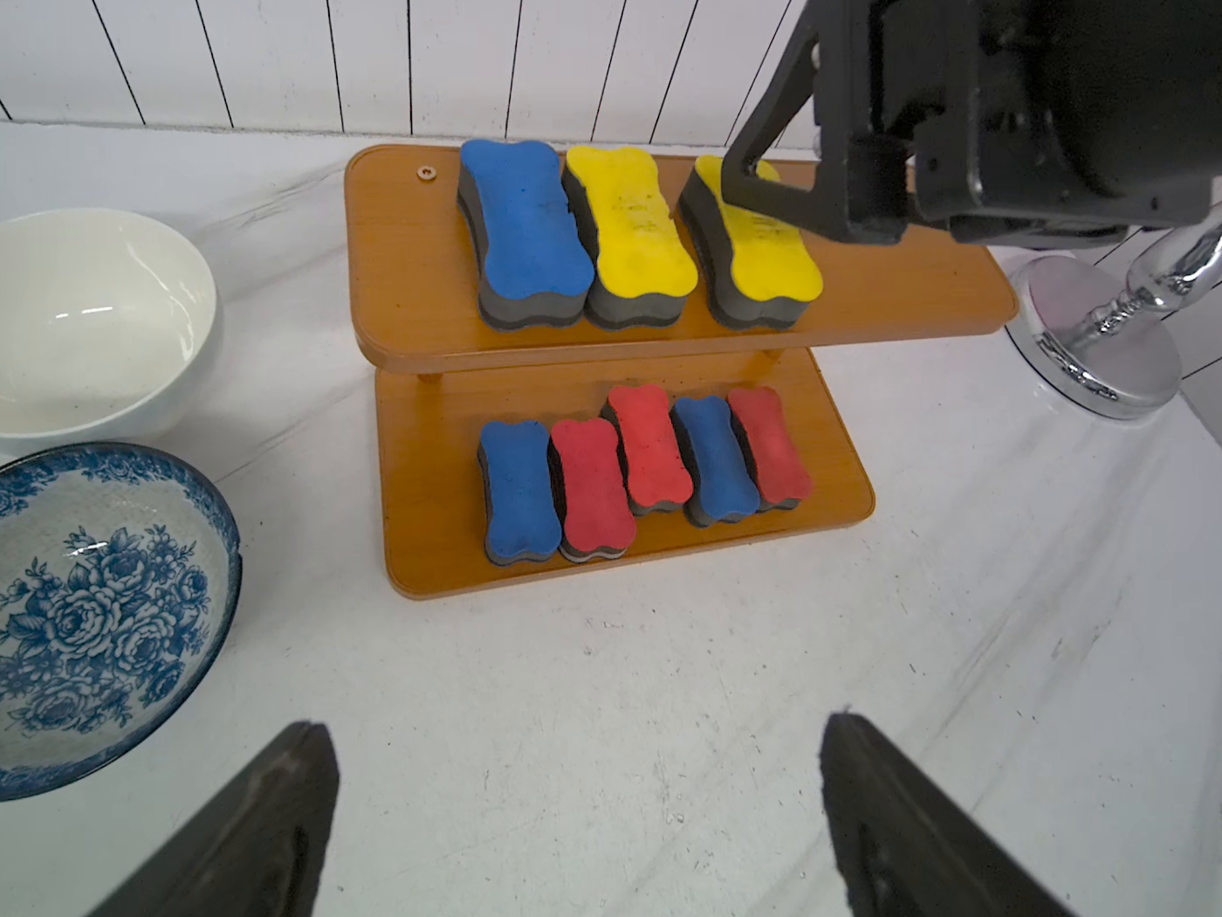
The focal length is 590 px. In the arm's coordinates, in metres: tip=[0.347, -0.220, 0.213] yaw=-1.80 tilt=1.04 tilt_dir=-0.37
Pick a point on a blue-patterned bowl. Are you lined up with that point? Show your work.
Blue-patterned bowl: at (39, 625)
Where the gripper would land if lowered straight down: (455, 777)
Gap right in the picture: about -0.177 m
Gap up in the picture: about 0.050 m
Picture right, in the arm's axes = (cos(yaw), sin(yaw)) = (cos(-1.80), sin(-1.80)) = (-0.227, -0.974)
Picture up, in the arm's axes = (-sin(yaw), cos(yaw)) = (0.974, -0.227)
Move = gap right * picture right + gap up * picture up = -0.177 * (-0.227, -0.974) + 0.050 * (0.974, -0.227) = (0.089, 0.161) m
Target = tip + move = (0.347, -0.220) + (0.089, 0.161) = (0.436, -0.059) m
Distance to move = sqrt(0.089^2 + 0.161^2) = 0.184 m
Lined up (within 0.02 m)? 0.184 >= 0.02, so no
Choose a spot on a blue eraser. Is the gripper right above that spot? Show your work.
Blue eraser: at (523, 523)
Where the gripper would land if lowered straight down: (455, 777)
Gap right in the picture: about 0.022 m
Gap up in the picture: about 0.100 m
Picture right, in the arm's axes = (cos(yaw), sin(yaw)) = (cos(-1.80), sin(-1.80)) = (-0.227, -0.974)
Picture up, in the arm's axes = (-sin(yaw), cos(yaw)) = (0.974, -0.227)
Move = gap right * picture right + gap up * picture up = 0.022 * (-0.227, -0.974) + 0.100 * (0.974, -0.227) = (0.092, -0.044) m
Target = tip + move = (0.347, -0.220) + (0.092, -0.044) = (0.439, -0.264) m
Distance to move = sqrt(0.092^2 + (-0.044)^2) = 0.102 m
Lined up (within 0.02 m)? 0.102 >= 0.02, so no
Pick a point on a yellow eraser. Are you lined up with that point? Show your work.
Yellow eraser: at (645, 261)
Where the gripper would land if lowered straight down: (455, 777)
Gap right in the picture: about 0.039 m
Gap up in the picture: about 0.142 m
Picture right, in the arm's axes = (cos(yaw), sin(yaw)) = (cos(-1.80), sin(-1.80)) = (-0.227, -0.974)
Picture up, in the arm's axes = (-sin(yaw), cos(yaw)) = (0.974, -0.227)
Move = gap right * picture right + gap up * picture up = 0.039 * (-0.227, -0.974) + 0.142 * (0.974, -0.227) = (0.129, -0.070) m
Target = tip + move = (0.347, -0.220) + (0.129, -0.070) = (0.476, -0.290) m
Distance to move = sqrt(0.129^2 + (-0.070)^2) = 0.147 m
Lined up (within 0.02 m)? 0.147 >= 0.02, so no
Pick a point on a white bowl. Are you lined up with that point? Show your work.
White bowl: at (57, 337)
Where the gripper would land if lowered straight down: (455, 777)
Gap right in the picture: about -0.217 m
Gap up in the picture: about 0.178 m
Picture right, in the arm's axes = (cos(yaw), sin(yaw)) = (cos(-1.80), sin(-1.80)) = (-0.227, -0.974)
Picture up, in the arm's axes = (-sin(yaw), cos(yaw)) = (0.974, -0.227)
Move = gap right * picture right + gap up * picture up = -0.217 * (-0.227, -0.974) + 0.178 * (0.974, -0.227) = (0.223, 0.171) m
Target = tip + move = (0.347, -0.220) + (0.223, 0.171) = (0.570, -0.049) m
Distance to move = sqrt(0.223^2 + 0.171^2) = 0.281 m
Lined up (within 0.02 m)? 0.281 >= 0.02, so no
